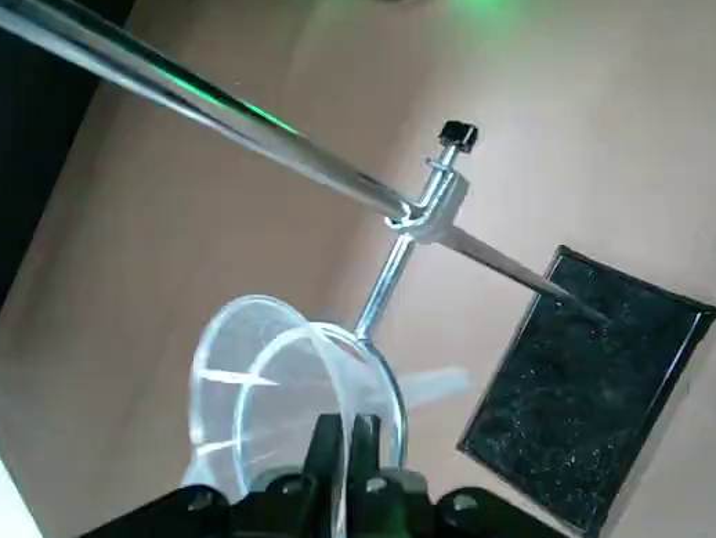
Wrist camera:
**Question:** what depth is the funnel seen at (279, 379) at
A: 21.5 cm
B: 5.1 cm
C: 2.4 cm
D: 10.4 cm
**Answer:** A

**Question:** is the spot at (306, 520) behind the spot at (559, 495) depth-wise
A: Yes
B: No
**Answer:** B

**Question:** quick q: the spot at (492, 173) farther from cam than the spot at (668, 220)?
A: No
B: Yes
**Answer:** B

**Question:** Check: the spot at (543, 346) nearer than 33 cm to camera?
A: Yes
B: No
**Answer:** B

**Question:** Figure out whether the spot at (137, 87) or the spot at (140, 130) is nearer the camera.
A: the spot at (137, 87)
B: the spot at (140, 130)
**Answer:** A

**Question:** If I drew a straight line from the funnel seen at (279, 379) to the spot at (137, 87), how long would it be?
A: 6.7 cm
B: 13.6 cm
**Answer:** B

